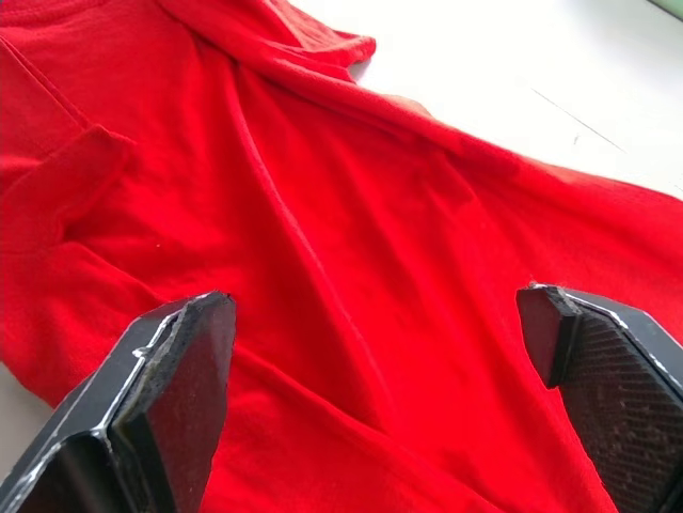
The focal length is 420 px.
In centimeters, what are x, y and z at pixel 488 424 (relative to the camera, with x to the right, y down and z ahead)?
(5.9, 6.9, 16.6)

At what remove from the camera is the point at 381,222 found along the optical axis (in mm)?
211

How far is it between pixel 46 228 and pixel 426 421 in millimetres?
167

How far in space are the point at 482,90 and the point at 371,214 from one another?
6.20 inches

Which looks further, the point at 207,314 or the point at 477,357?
the point at 477,357

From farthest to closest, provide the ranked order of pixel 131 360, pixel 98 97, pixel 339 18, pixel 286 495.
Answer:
pixel 339 18
pixel 98 97
pixel 286 495
pixel 131 360

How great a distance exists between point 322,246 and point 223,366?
0.363ft

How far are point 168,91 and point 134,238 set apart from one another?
0.099 meters

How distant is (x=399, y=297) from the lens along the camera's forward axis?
0.625 ft

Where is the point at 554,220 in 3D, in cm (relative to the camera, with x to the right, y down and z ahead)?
(11.9, -1.8, 23.2)

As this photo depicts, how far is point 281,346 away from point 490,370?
8.9 centimetres

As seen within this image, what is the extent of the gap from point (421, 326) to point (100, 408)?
0.144 m

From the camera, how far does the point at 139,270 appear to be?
16.8 cm

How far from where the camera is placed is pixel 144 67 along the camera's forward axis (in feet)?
0.757

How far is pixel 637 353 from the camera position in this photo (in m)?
0.064

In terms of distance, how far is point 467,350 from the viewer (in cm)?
18.1

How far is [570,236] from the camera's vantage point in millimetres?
231

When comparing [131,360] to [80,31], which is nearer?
[131,360]

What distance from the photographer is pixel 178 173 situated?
200 mm

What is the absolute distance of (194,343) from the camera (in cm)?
7.2

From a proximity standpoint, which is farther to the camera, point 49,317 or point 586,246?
point 586,246

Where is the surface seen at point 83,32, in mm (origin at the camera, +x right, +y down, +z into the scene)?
(-143, -122, 229)

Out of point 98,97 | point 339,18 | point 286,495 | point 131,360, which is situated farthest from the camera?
point 339,18
